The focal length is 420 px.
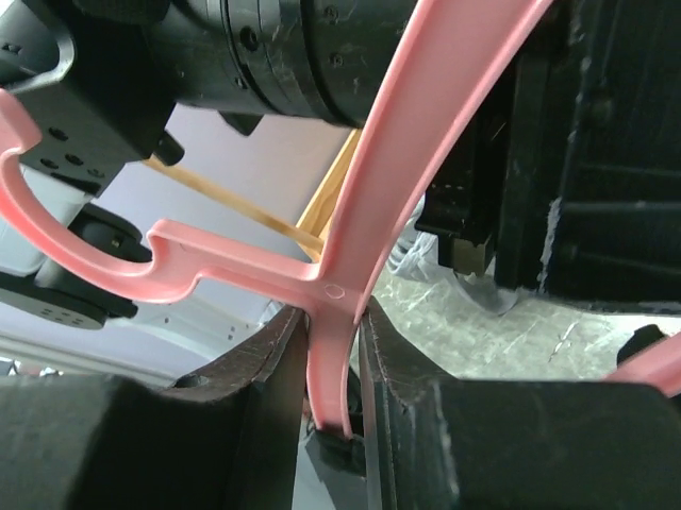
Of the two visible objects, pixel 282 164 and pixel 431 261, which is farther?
pixel 282 164

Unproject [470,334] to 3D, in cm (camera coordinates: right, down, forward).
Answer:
(13.7, 9.1, 46.6)

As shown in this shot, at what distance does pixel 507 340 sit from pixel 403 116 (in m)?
0.395

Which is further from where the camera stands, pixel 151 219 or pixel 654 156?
pixel 151 219

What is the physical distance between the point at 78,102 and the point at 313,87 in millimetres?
77

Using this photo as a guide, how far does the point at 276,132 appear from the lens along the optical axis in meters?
0.764

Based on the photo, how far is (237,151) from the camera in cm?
74.5

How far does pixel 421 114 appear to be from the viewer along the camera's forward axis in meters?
0.082

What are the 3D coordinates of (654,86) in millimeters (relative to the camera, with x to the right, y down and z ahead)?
(50, -27, 68)

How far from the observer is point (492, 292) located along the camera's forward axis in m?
0.437

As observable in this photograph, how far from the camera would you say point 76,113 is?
0.132m

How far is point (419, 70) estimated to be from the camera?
0.076m

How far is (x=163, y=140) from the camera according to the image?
161 millimetres

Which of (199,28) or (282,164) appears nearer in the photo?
(199,28)

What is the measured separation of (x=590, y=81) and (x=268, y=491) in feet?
0.296

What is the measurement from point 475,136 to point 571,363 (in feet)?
1.133

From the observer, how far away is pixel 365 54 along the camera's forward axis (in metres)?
0.095

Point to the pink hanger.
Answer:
(426,118)
